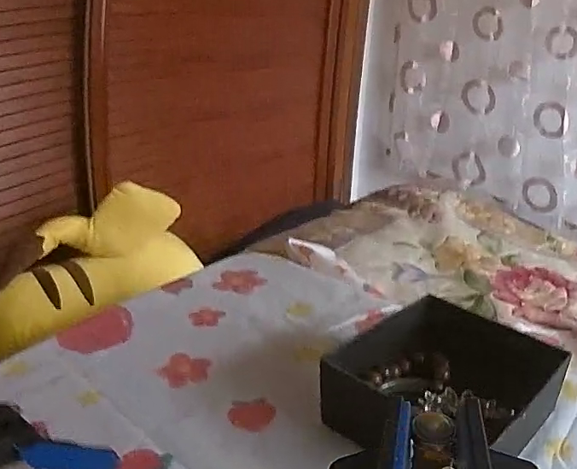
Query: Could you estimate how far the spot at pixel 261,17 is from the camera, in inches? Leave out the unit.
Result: 45.2
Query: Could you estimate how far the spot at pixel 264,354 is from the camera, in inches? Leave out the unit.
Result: 17.0
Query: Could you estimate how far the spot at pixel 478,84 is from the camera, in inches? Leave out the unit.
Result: 79.8
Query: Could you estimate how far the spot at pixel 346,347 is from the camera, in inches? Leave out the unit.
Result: 13.6
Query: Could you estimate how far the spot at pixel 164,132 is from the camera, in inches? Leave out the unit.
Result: 41.2
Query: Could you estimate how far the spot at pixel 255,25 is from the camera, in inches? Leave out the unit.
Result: 45.0
